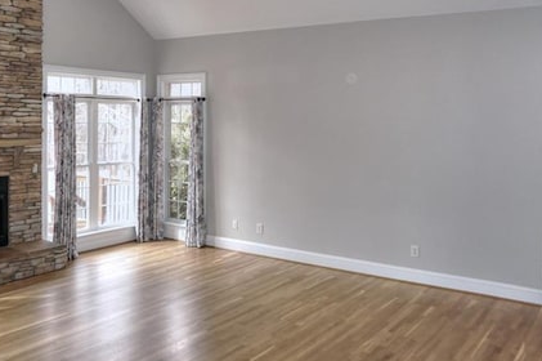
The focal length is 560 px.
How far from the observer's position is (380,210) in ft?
21.2

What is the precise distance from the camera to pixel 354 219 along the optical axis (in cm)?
666

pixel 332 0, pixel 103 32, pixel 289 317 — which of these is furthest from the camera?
pixel 103 32

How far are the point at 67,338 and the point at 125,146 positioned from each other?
3.96m

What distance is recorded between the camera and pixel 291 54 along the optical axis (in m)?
7.04

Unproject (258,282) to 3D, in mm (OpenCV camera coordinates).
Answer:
(-145, 1123, 6212)

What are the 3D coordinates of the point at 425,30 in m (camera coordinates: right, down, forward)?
(1.68, -1.64, 6.05)

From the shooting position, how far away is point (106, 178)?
25.7ft

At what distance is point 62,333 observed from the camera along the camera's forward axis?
467 centimetres

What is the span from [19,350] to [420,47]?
15.9 feet

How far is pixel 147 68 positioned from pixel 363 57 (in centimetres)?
343

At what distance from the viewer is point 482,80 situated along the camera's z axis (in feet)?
18.8

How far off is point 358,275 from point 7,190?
13.8 ft

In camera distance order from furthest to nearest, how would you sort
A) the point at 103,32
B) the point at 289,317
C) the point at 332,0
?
1. the point at 103,32
2. the point at 332,0
3. the point at 289,317

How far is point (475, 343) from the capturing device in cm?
461

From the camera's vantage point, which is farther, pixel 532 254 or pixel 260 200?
pixel 260 200

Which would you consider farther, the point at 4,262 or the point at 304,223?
the point at 304,223

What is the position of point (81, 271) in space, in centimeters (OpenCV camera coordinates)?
(-223, 107, 658)

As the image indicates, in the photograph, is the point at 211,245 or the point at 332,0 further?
the point at 211,245

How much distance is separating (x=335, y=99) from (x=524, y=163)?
2.21 meters

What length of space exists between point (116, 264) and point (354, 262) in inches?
114

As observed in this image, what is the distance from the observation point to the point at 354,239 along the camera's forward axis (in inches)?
263

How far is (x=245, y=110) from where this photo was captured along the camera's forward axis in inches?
297
